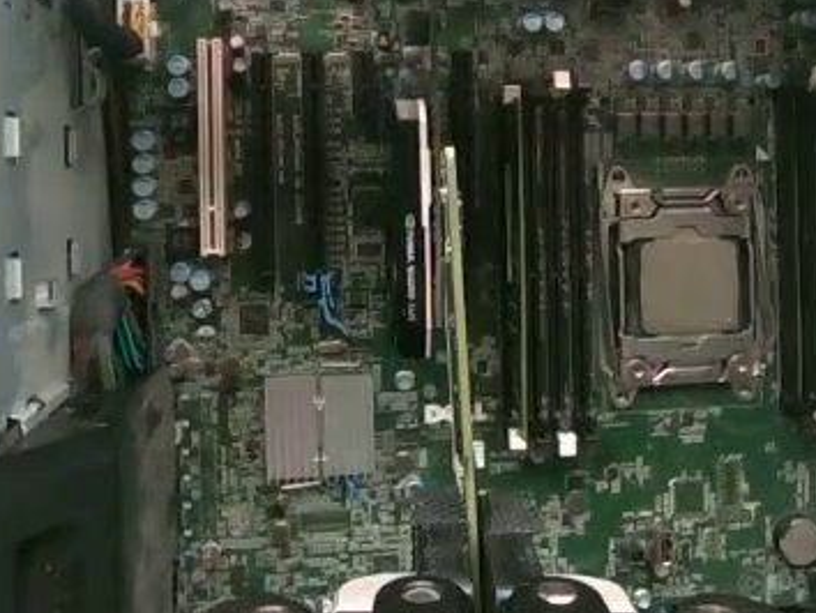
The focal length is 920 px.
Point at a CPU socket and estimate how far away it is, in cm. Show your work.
Pixel: (681, 250)
Endpoints: (681, 191), (685, 384)
Size in pixels = √((685 − 681)² + (384 − 191)²) = 193 px
Real size ≈ 8.3 cm
Depth = focal length × real size / size in pixels = 920 × 8.3 / 193 = 39.6 cm
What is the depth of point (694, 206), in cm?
39.1
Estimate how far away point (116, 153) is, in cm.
36.2
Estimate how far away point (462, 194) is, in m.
0.378
